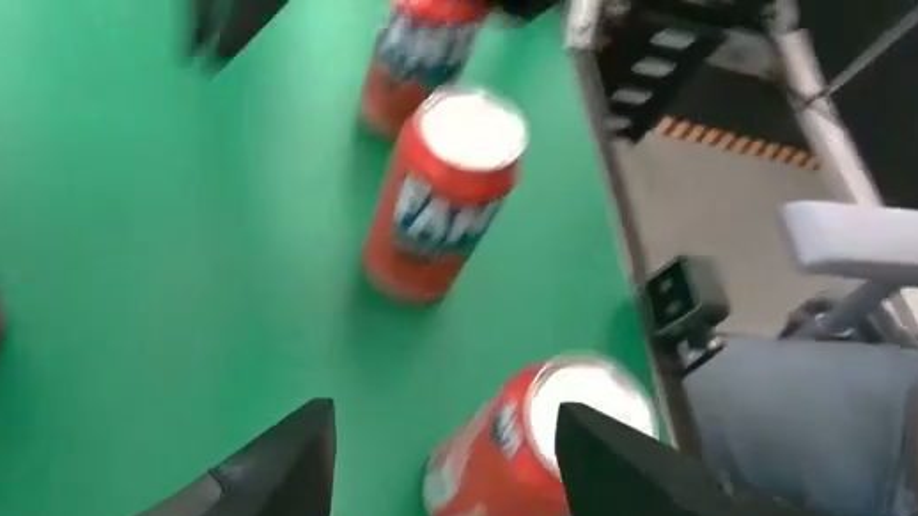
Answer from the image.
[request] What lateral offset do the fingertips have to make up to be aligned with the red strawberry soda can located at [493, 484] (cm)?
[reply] 3.0 cm right.
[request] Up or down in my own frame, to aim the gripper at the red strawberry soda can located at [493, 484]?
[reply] Down.
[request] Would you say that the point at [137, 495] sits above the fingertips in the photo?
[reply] No.
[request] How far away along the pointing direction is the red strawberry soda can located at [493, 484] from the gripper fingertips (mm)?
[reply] 103 mm.
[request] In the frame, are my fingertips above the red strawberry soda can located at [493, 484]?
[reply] Yes.
